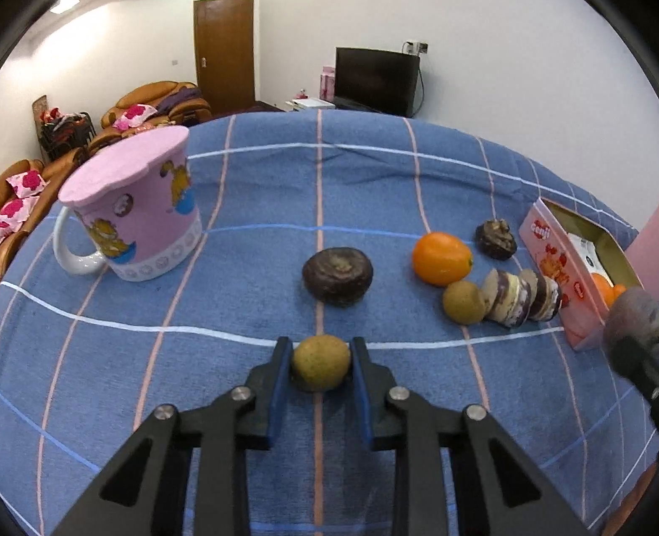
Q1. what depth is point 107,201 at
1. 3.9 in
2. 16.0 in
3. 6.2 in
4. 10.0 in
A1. 1. 3.9 in

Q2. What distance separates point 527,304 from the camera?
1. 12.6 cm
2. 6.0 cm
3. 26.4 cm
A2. 1. 12.6 cm

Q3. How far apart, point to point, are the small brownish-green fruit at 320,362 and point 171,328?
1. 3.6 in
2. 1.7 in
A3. 1. 3.6 in

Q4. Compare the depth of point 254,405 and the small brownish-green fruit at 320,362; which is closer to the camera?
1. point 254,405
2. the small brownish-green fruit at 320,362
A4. 1. point 254,405

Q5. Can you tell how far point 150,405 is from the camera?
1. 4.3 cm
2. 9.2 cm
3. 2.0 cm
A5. 2. 9.2 cm

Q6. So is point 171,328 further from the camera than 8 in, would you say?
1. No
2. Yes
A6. 1. No

